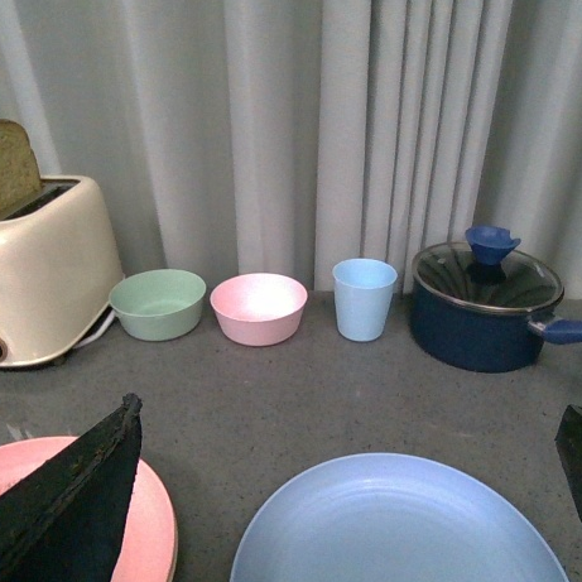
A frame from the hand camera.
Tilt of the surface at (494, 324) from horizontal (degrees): 89
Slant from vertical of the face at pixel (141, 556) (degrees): 77
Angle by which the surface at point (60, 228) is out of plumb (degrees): 7
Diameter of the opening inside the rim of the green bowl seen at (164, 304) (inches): 4.5
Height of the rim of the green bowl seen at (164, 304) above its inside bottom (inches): 1.4
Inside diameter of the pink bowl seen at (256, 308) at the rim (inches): 4.4
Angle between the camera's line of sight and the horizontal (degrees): 30
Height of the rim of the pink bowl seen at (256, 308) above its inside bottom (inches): 1.6
